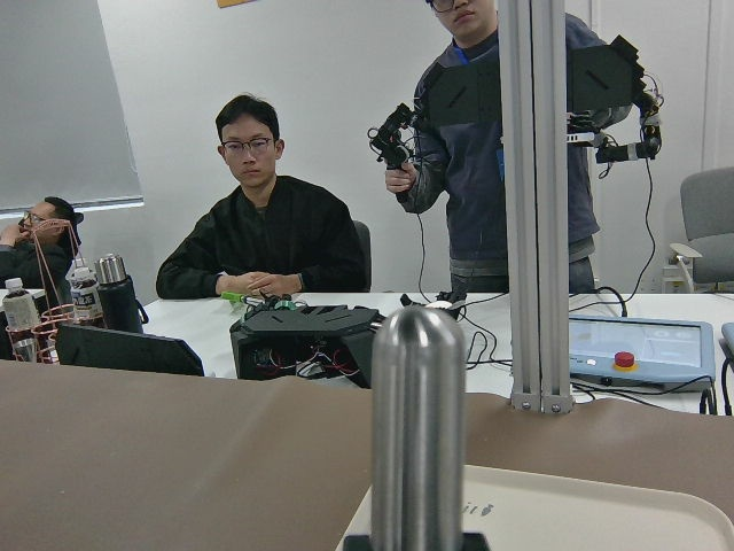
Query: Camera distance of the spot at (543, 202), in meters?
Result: 0.555
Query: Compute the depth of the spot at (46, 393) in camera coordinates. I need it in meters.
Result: 0.846
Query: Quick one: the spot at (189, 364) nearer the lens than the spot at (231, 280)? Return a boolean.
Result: True
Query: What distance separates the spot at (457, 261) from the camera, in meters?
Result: 1.627
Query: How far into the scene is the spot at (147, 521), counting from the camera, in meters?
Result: 0.525
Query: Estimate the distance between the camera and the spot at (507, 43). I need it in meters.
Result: 0.517
